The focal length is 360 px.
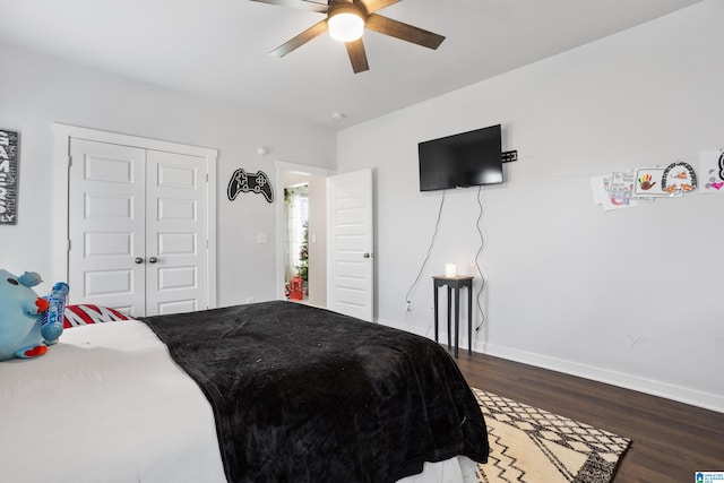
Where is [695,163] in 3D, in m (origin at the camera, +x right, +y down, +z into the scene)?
(2.31, -0.54, 2.50)

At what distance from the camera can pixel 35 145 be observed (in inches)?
118

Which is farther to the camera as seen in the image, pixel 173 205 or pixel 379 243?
pixel 379 243

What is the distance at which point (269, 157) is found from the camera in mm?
4488

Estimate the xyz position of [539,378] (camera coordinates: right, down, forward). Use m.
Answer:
(1.46, 1.13, 2.97)

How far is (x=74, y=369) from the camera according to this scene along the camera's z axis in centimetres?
122

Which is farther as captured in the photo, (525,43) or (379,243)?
(379,243)

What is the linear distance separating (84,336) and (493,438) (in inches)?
85.1

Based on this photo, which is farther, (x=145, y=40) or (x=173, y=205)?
(x=173, y=205)

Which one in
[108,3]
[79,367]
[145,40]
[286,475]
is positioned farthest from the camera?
[145,40]

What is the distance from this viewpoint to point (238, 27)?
267cm

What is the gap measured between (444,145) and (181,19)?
257 cm

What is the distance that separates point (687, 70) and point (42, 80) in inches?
198

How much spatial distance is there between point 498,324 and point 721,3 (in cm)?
286

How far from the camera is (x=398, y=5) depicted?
2.43 metres

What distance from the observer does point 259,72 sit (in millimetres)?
3398

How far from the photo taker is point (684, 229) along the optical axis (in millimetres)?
2549

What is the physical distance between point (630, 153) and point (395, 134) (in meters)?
2.47

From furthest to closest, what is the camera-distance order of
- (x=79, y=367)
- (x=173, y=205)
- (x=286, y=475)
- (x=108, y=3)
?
(x=173, y=205)
(x=108, y=3)
(x=79, y=367)
(x=286, y=475)

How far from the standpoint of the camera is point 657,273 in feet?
8.72

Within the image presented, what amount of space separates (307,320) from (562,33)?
113 inches

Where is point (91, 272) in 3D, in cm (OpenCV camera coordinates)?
(-246, 28, 327)

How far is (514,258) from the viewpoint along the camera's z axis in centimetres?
342
